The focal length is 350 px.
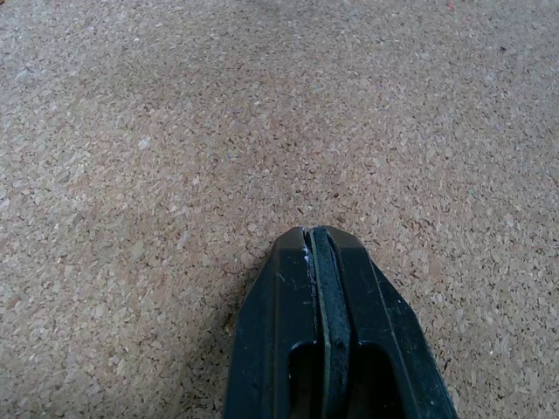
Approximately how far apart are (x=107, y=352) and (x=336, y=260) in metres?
0.07

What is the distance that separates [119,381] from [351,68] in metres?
0.14

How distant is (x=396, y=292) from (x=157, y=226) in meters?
0.07

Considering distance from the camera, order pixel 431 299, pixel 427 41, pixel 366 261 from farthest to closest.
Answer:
1. pixel 427 41
2. pixel 431 299
3. pixel 366 261

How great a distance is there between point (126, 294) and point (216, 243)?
2.9 centimetres

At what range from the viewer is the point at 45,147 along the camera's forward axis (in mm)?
117

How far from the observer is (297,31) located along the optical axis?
14.7 centimetres

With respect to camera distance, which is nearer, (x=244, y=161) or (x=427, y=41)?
(x=244, y=161)

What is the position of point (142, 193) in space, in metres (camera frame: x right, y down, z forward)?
(-0.044, -0.006, 0.111)

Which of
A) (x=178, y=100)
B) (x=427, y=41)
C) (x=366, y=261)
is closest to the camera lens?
(x=366, y=261)

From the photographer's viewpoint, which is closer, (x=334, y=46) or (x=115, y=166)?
(x=115, y=166)

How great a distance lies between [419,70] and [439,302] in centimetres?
9.5

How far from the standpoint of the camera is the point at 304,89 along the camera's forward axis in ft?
0.44

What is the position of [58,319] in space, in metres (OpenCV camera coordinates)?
(-0.061, 0.030, 0.094)

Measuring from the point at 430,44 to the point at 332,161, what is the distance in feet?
0.26

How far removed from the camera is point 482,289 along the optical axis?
10.4 centimetres

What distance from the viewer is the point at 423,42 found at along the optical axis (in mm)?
149

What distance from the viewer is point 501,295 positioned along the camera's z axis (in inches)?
4.06

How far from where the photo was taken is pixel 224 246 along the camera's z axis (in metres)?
0.10

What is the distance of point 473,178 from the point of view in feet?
0.40

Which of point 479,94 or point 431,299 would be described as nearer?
point 431,299

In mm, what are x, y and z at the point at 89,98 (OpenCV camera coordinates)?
(-70, -42, 127)

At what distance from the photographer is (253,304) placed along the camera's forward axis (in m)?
0.07
